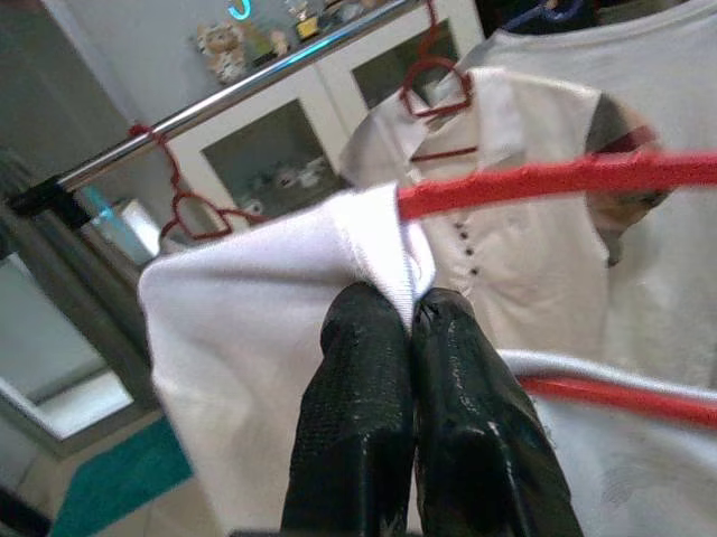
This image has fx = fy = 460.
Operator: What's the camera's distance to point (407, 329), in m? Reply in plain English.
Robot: The camera is 0.078 meters from point (407, 329).
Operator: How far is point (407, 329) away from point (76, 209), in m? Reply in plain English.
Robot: I'd say 0.497 meters.
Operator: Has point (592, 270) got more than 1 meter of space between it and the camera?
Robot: nope
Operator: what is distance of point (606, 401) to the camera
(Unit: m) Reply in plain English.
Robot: 0.095 meters.
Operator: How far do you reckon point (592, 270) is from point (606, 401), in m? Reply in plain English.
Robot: Looks like 0.484 meters.
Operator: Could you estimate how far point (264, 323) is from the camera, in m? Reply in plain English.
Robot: 0.118 meters from the camera.
